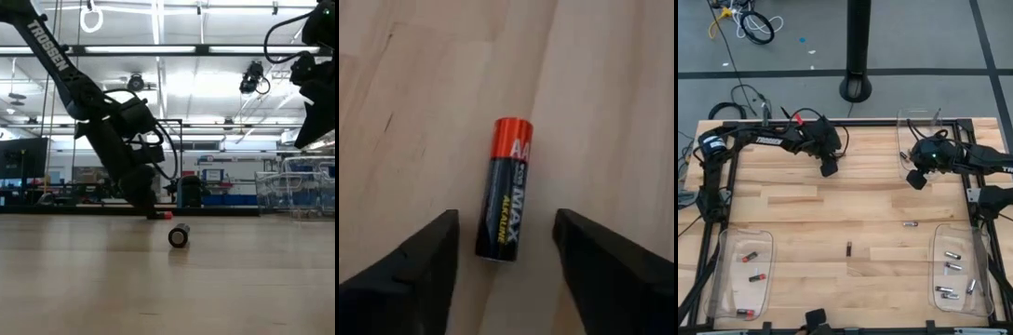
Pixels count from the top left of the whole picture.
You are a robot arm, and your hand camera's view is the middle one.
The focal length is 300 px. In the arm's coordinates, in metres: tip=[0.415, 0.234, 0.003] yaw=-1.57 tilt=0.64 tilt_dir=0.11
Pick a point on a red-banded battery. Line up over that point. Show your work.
Red-banded battery: pixel (505, 189)
Spot straight below the gripper: (505, 222)
Error right in the picture ~ 0.000 m
Error up in the picture ~ 0.008 m
Picture right, in the arm's axes = (cos(yaw), sin(yaw)) = (cos(-1.57), sin(-1.57)) = (0.001, -1.000)
Picture up, in the arm's axes = (-sin(yaw), cos(yaw)) = (1.000, 0.001)
Move = error right * picture right + error up * picture up = 0.000 * (0.001, -1.000) + 0.008 * (1.000, 0.001) = (0.008, 0.000) m
Goal = tip + move = (0.415, 0.234) + (0.008, 0.000) = (0.423, 0.234) m
Distance to move = sqrt(0.008**2 + 0.000**2) = 0.008 m
Lined up before the move (within 0.02 m)? 0.008 < 0.02, so yes
